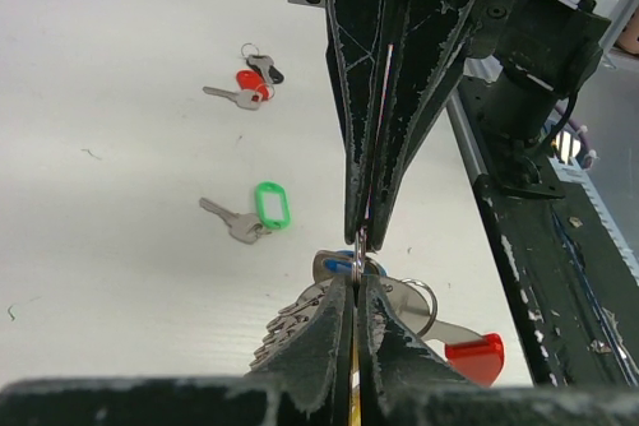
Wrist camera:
1. Scanning this photo from top to bottom, which of the red tag seen at (249, 79) or the green-tagged key seen at (272, 199) do you reach last?
The green-tagged key.
2. If detections are sorted by top-left-origin y in ascending order, which comes first, the red tag seen at (249, 79) or the green-tagged key seen at (272, 199)?
The red tag.
